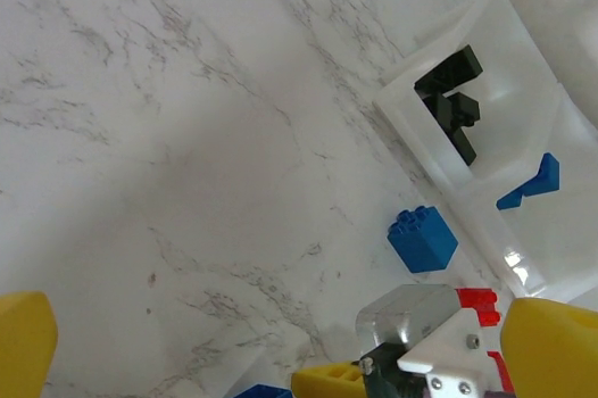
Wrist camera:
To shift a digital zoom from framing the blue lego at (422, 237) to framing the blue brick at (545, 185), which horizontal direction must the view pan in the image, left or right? right
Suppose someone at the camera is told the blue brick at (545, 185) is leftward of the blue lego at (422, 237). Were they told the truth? no
